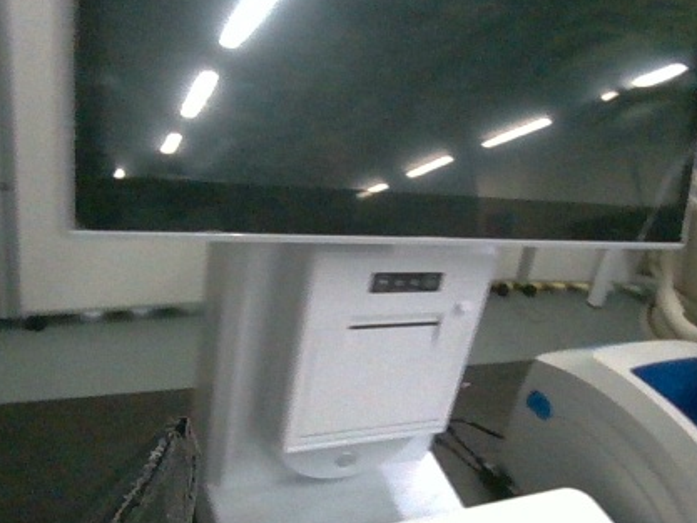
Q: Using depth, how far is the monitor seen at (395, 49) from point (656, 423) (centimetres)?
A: The distance is about 33.6 cm.
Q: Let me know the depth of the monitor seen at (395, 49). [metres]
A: The monitor seen at (395, 49) sits about 0.337 m away.
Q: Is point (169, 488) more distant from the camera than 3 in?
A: yes
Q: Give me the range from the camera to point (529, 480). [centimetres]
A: About 58.7 cm from the camera.
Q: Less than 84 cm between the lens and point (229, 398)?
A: yes
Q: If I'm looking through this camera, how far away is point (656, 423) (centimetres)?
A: I'd say 47.5 cm.
